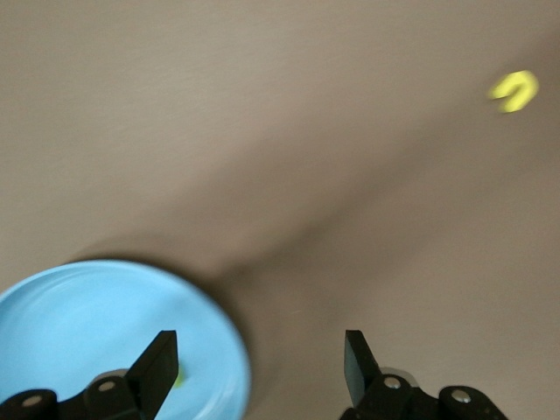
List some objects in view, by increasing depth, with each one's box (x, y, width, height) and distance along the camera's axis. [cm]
1. yellow curved object: [488, 70, 51, 43], 24.6 cm
2. blue plate: [0, 261, 250, 159], 25.5 cm

